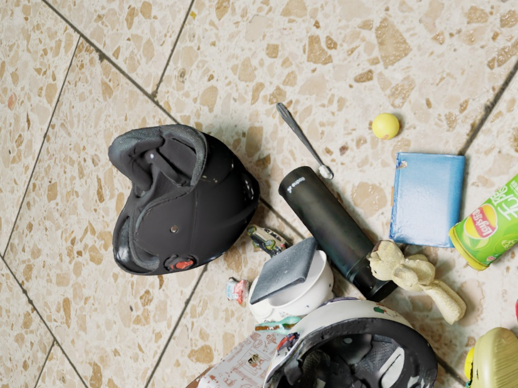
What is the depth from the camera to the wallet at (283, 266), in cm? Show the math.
Edge pixels: (313, 237), (250, 304)
Physical span across the line of sight ~ 14.6 cm
Span in the image = sqrt((313 - 250)**2 + (304 - 237)**2) = 92 px
Focal length ~ 580 px
Depth = focal length * physical span / span in the image = 580 * 14.6 / 92 = 92.0 cm
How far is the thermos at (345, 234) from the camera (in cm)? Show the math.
Edge pixels: (288, 174), (387, 296)
Physical span across the line of sight ~ 24.5 cm
Span in the image = sqrt((387 - 288)**2 + (296 - 174)**2) = 157 px
Depth = focal length * physical span / span in the image = 580 * 24.5 / 157 = 90.5 cm
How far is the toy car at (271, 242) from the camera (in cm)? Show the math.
Edge pixels: (247, 227), (283, 250)
Physical span across the line of sight ~ 7.4 cm
Span in the image = sqrt((283 - 247)**2 + (250 - 227)**2) = 43 px
Depth = focal length * physical span / span in the image = 580 * 7.4 / 43 = 99.8 cm
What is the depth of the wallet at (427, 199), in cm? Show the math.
Edge pixels: (431, 153), (422, 245)
Physical span across the line of sight ~ 13.2 cm
Span in the image = sqrt((431 - 422)**2 + (245 - 153)**2) = 92 px
Depth = focal length * physical span / span in the image = 580 * 13.2 / 92 = 83.2 cm
